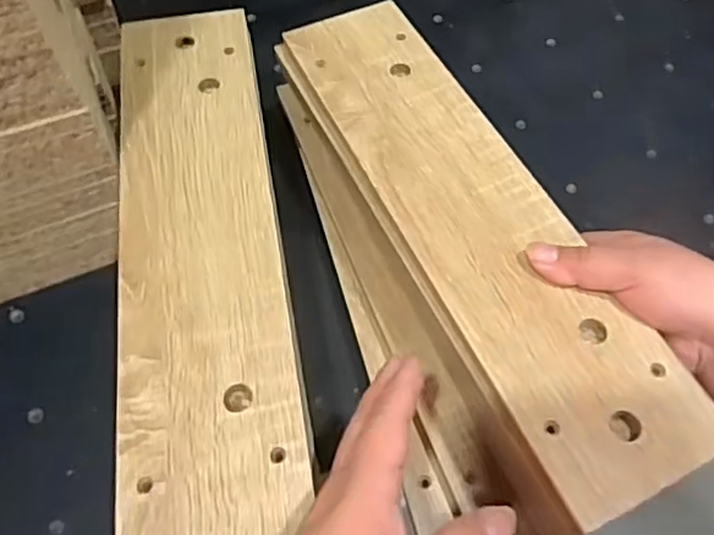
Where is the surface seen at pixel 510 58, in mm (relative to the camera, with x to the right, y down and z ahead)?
(144, -198, 622)

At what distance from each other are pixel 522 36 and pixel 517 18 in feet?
0.078

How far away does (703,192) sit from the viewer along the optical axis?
0.544m

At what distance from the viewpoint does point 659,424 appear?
0.336 metres

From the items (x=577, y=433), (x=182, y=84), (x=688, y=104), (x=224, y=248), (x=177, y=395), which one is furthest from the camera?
(x=688, y=104)

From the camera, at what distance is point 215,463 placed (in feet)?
1.159

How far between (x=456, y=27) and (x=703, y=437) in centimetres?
44.3

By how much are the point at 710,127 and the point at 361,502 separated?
0.475m

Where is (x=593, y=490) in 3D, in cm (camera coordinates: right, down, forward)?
(10.8, 9.9, 32.2)

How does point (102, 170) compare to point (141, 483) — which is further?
point (102, 170)

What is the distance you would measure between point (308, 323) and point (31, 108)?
0.214 meters

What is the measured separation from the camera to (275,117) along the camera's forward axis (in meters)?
0.552

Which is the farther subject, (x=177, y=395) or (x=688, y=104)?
(x=688, y=104)

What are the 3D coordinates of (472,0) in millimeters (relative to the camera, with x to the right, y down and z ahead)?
(115, -268, 656)

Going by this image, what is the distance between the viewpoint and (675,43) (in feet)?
2.021

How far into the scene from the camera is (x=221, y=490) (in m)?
0.348

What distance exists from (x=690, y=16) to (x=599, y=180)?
232mm

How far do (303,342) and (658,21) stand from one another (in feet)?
1.529

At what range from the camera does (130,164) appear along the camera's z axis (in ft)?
1.450

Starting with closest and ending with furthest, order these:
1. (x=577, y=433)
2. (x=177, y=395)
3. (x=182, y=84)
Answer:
(x=577, y=433), (x=177, y=395), (x=182, y=84)

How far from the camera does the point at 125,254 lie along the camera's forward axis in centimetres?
41.0

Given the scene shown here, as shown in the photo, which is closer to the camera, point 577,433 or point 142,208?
point 577,433

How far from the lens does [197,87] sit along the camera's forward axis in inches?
18.68
